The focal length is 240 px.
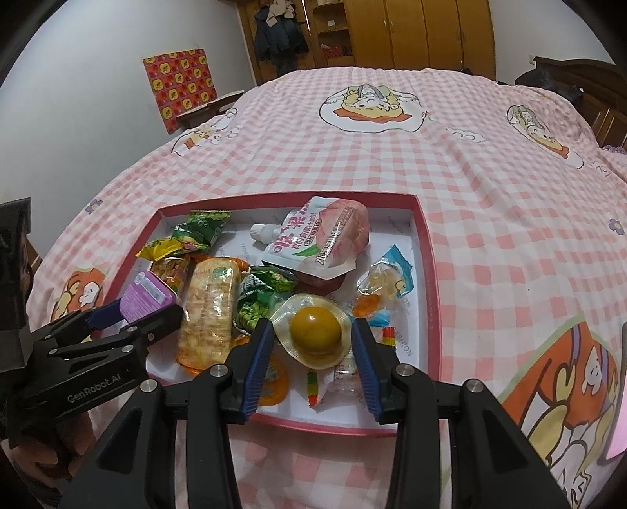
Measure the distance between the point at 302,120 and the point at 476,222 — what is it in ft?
1.47

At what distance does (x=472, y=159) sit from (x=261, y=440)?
383 millimetres

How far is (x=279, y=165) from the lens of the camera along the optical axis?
0.35 meters

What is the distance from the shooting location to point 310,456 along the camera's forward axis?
11.0 cm

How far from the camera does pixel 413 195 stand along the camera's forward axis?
0.582ft

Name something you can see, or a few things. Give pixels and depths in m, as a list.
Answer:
- jelly cup (316, 331): 0.112 m

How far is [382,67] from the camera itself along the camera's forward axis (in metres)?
1.86

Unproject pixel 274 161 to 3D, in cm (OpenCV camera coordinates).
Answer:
(-6.4, -16.4, 36.3)

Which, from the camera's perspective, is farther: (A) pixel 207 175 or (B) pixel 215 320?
(A) pixel 207 175

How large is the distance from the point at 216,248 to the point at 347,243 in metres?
0.14

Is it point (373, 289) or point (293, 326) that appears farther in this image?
point (373, 289)

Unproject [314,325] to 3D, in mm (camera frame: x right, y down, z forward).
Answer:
(0, 30, 113)

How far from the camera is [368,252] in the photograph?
0.19m

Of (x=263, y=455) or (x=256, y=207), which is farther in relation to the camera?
(x=256, y=207)

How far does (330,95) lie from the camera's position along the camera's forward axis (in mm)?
573

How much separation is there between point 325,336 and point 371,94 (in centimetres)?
69.6

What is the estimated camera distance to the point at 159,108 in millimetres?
1381

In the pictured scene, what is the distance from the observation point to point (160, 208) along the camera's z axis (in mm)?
240
